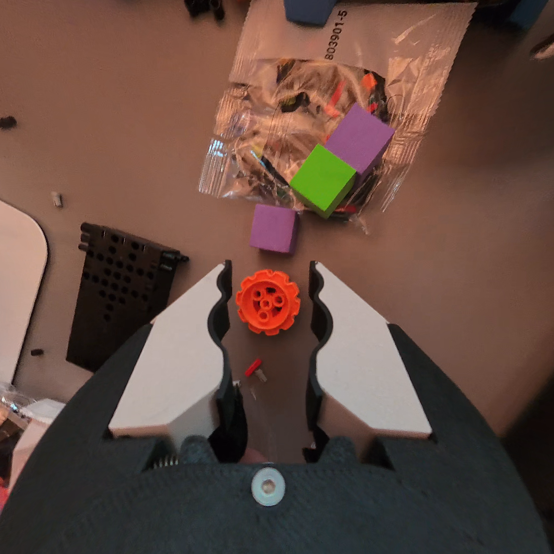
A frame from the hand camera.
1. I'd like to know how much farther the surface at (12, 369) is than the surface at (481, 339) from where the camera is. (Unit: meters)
0.065 m.
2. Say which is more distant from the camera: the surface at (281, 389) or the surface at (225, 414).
The surface at (281, 389).
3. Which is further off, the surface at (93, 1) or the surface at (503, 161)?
The surface at (93, 1).
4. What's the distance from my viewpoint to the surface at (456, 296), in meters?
0.174 m.
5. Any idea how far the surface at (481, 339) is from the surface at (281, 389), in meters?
0.134 m.
